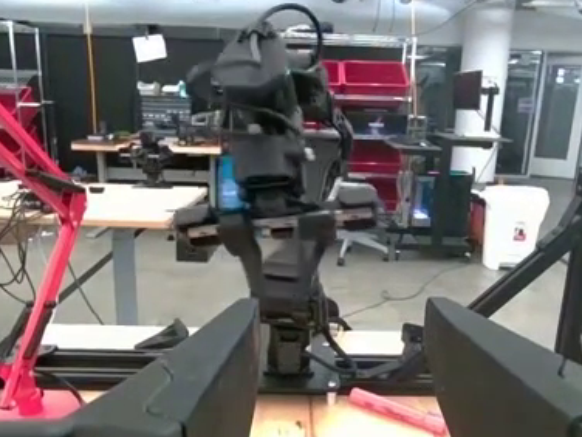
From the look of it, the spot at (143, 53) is 4.38 meters from the camera.
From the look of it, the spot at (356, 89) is 4.13 meters from the camera.
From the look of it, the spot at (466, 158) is 3.97 meters from the camera.
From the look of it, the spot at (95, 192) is 2.25 meters from the camera.
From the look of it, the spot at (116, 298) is 2.25 meters from the camera.
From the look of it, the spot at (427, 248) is 4.00 meters from the camera.
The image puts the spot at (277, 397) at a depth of 0.62 meters.
